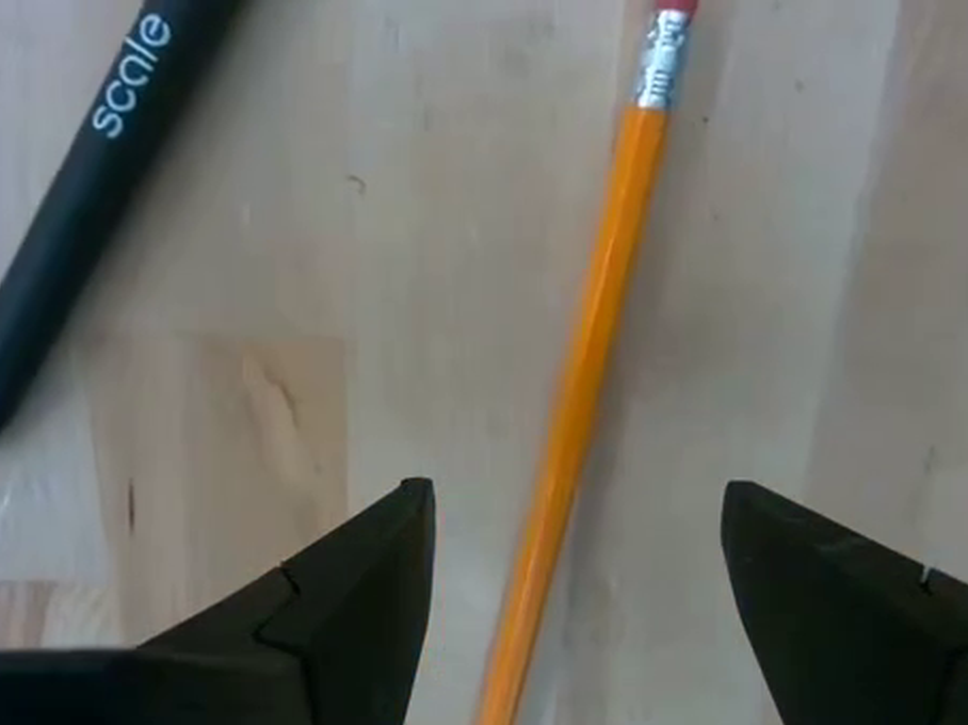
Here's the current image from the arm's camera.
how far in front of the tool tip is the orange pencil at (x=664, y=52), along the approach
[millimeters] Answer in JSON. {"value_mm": 18}
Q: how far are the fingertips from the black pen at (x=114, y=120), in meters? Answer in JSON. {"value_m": 0.088}
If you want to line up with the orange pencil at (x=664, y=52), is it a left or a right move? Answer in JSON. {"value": "right"}
